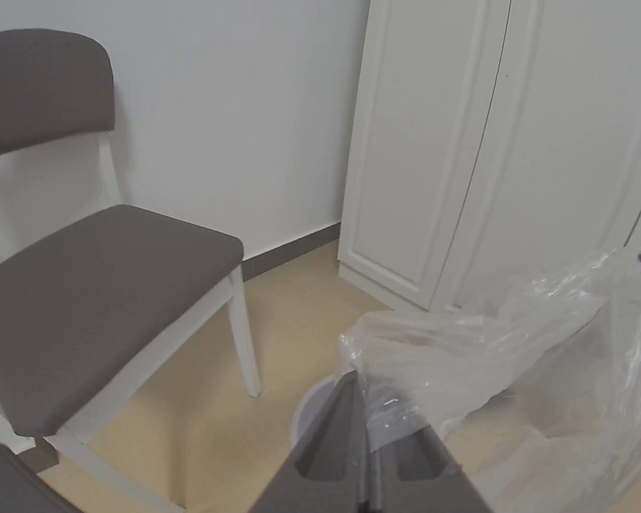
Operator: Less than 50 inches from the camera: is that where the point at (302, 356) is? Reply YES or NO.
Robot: YES
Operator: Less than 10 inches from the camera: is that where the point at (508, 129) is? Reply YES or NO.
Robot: NO
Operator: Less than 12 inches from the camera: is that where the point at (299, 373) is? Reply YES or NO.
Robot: NO
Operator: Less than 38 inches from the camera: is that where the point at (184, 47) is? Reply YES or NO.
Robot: YES
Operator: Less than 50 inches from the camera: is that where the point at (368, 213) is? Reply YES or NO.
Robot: YES
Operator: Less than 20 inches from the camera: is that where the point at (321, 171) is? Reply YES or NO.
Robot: NO
